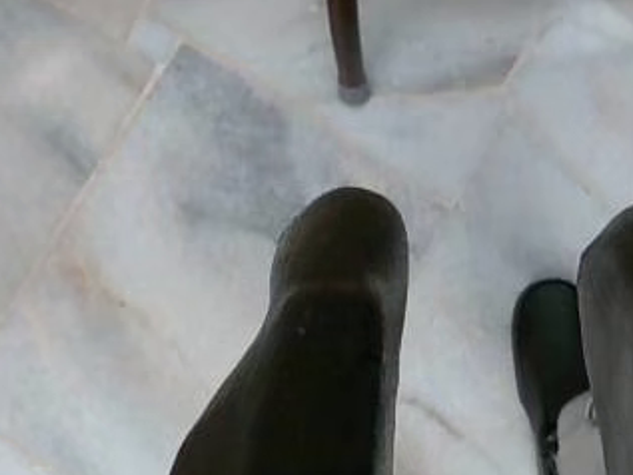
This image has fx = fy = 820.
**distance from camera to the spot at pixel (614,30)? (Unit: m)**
0.633 m.

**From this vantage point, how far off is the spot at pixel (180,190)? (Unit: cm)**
69.8 cm.

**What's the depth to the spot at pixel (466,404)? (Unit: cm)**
65.0 cm.

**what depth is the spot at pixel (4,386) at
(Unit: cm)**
72.5 cm.

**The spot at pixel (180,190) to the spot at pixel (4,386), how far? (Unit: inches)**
8.7 in.

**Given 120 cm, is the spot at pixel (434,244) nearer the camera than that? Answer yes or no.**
Yes.

